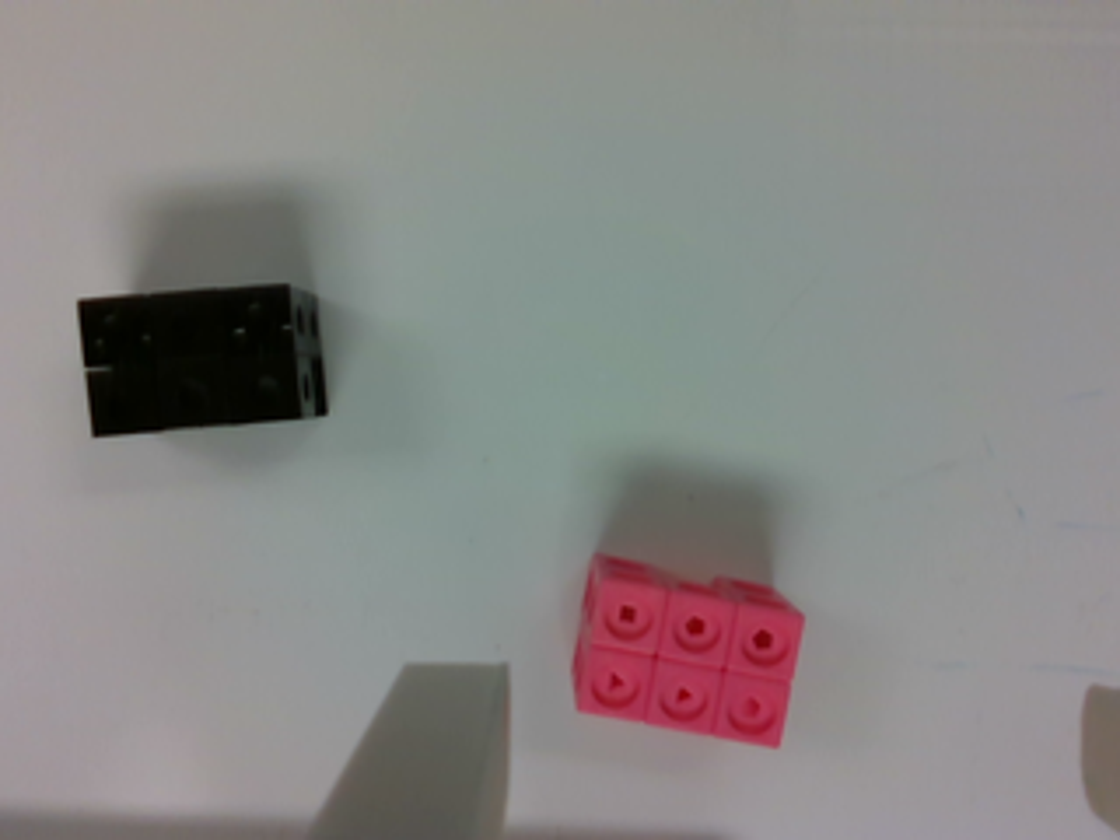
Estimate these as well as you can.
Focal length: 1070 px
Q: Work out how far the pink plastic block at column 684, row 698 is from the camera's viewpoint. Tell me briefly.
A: It's 30.6 cm away.
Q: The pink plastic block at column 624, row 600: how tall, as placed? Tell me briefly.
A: I'd say 3.9 cm.
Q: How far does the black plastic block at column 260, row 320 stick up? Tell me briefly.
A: It's 3.5 cm tall.
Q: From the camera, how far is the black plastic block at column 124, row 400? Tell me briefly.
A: The depth is 29.9 cm.
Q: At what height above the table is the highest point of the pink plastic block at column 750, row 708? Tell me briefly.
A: Its top is 4.0 cm up.
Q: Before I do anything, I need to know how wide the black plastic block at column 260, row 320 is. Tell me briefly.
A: roughly 1.9 cm
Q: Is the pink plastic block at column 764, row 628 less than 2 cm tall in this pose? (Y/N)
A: N.
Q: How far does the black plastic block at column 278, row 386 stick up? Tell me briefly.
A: Its top is 3.5 cm up.
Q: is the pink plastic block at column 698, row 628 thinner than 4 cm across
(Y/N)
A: Y.
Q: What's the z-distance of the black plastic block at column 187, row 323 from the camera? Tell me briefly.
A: I'd say 30.0 cm.
